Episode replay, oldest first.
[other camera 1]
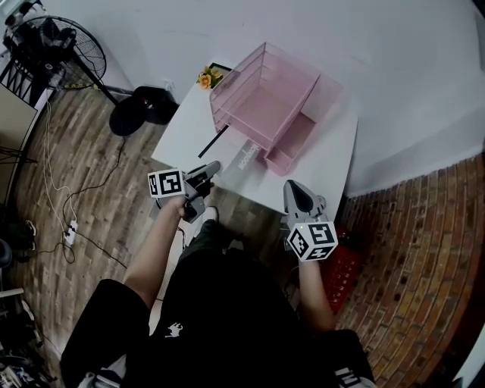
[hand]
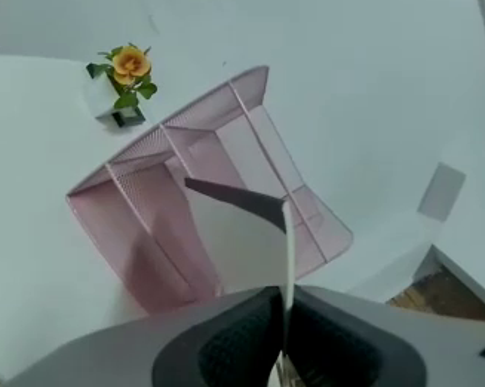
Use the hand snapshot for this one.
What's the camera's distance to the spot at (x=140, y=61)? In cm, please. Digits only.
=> 32.3
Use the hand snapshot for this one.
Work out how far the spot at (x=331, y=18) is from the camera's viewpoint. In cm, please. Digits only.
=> 48.9
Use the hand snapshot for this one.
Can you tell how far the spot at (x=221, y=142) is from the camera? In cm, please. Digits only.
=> 52.2
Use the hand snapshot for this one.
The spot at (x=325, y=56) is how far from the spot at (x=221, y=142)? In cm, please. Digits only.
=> 38.4
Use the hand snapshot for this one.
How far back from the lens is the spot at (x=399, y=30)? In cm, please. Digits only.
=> 49.4
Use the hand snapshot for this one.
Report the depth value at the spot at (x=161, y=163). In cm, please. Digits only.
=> 51.8
